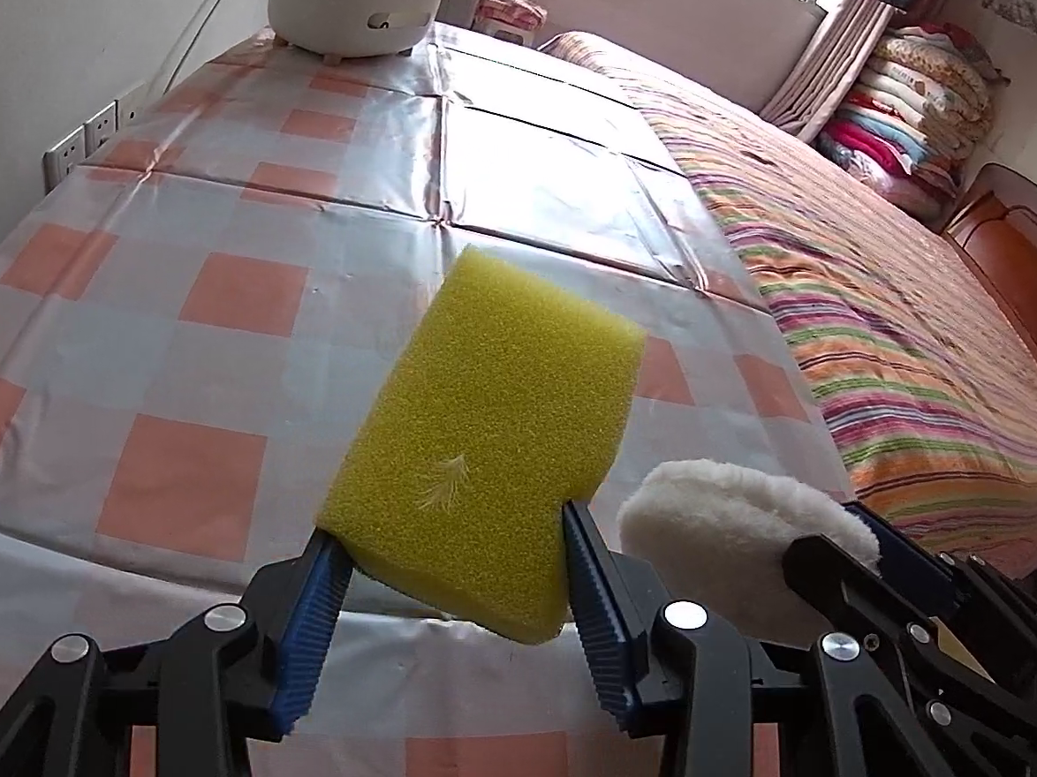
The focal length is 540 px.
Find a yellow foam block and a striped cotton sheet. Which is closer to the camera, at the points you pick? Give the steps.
Yellow foam block: at (496, 419), depth ~ 12.3 cm
Striped cotton sheet: at (894, 281), depth ~ 66.9 cm
Compare the depths: 12.3 < 66.9
Closer: yellow foam block
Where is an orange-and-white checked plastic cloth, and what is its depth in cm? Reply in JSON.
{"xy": [124, 424], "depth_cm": 18.7}
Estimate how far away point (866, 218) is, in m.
0.952
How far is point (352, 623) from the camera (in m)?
0.166
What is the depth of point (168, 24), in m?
0.631
